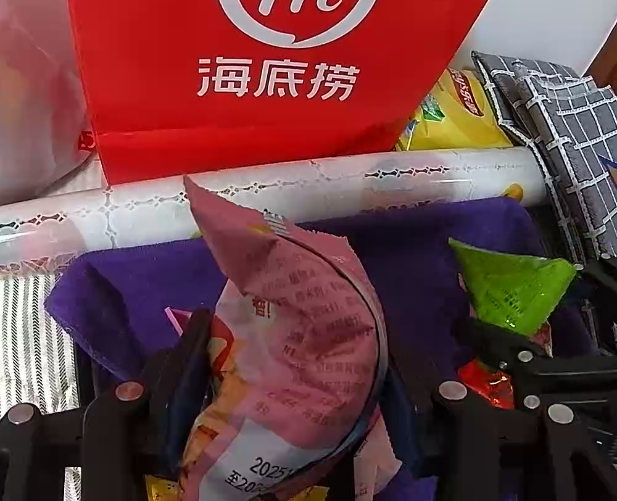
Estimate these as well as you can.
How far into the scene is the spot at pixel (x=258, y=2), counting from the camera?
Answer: 15.4 cm
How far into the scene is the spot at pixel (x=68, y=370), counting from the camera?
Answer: 17.7 cm
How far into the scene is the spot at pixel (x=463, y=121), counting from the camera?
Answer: 31.9 cm
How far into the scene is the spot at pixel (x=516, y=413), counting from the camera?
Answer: 7.1 cm
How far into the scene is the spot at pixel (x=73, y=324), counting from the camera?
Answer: 15.7 cm
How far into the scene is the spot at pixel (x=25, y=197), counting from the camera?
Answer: 19.4 cm
